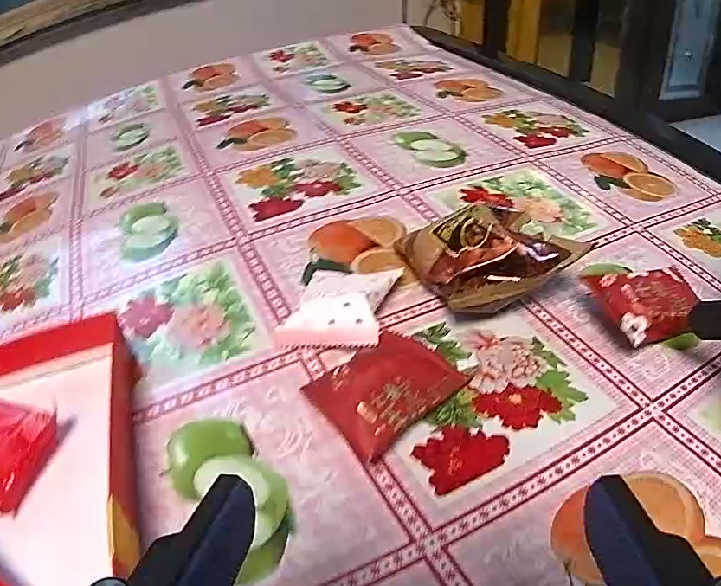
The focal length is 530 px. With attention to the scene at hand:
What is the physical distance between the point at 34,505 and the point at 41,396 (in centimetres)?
7.2

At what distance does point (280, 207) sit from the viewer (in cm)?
38.3

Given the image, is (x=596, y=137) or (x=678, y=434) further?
(x=596, y=137)

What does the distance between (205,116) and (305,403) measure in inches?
17.44

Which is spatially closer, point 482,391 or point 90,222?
point 482,391

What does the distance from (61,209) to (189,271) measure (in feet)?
0.662

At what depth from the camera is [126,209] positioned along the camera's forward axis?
407 millimetres

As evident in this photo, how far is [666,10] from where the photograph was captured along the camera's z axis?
197.5cm

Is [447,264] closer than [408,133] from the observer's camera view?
Yes

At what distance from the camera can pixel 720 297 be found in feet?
0.897

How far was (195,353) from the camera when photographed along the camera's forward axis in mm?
273

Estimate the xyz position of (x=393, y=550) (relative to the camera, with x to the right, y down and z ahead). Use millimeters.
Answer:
(10, 93, 177)

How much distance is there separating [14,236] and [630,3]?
189.9 centimetres

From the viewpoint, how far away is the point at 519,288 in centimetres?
25.9

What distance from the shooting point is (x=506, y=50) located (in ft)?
4.886

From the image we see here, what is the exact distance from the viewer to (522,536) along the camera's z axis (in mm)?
175

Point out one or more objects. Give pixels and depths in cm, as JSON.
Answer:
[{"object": "white packet", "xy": [337, 311], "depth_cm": 26.0}, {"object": "red box", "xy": [112, 416], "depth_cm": 20.4}, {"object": "brown-gold bag", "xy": [486, 254], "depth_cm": 26.4}, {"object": "smaller red packet", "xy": [385, 390], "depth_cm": 22.4}]

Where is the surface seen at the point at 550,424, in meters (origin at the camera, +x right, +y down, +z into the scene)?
(0.083, 0.057, 0.216)
